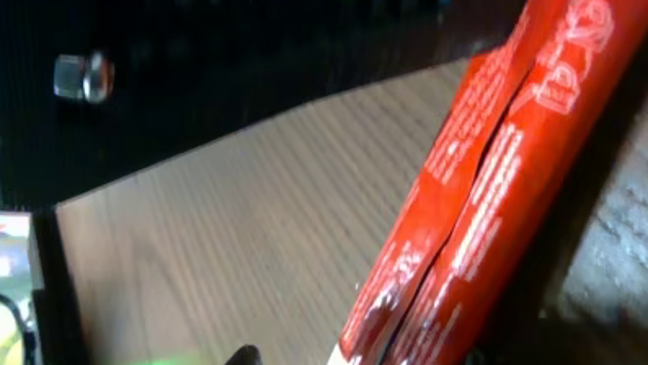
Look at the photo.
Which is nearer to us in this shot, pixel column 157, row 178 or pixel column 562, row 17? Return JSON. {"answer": "pixel column 562, row 17"}
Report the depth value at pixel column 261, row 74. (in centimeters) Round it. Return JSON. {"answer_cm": 7}
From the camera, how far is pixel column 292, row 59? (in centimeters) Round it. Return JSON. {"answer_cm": 7}
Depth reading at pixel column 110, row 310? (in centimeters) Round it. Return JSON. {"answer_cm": 33}
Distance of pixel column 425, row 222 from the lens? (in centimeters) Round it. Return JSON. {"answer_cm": 9}
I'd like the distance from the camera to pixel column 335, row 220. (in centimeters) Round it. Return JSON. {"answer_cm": 13}
